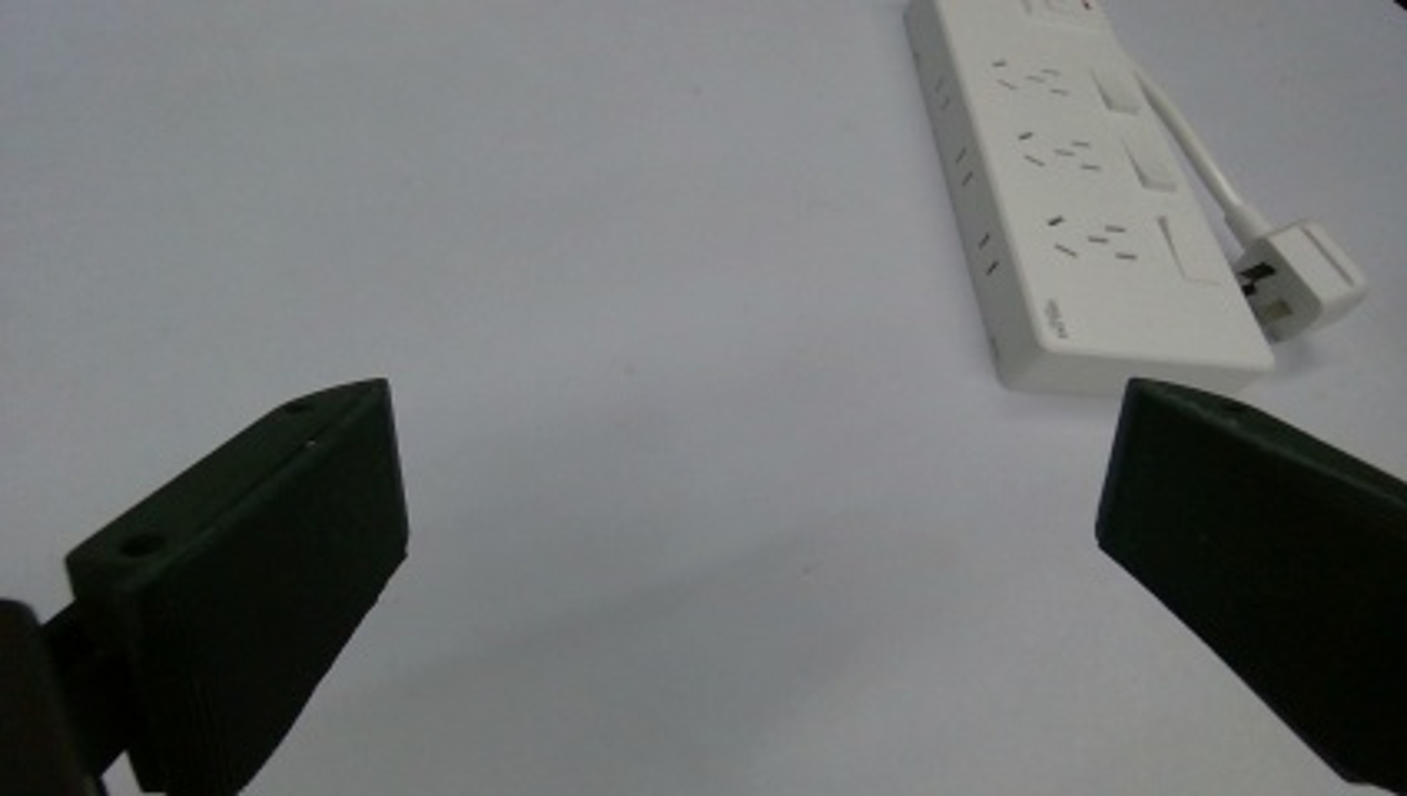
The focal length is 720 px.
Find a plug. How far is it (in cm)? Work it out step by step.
Position in the image: (1302, 280)
Endpoints: (1278, 234), (1323, 323)
Apparent size = sqrt((1323 - 1278)**2 + (323 - 234)**2) = 100 px
Physical size ~ 3.5 cm
Depth = focal length * physical size / apparent size = 720 * 3.5 / 100 = 25.2 cm
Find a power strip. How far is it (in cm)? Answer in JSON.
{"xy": [1110, 300], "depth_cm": 23.6}
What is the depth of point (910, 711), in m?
0.184
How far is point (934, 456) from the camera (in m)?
0.224
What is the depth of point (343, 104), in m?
0.260
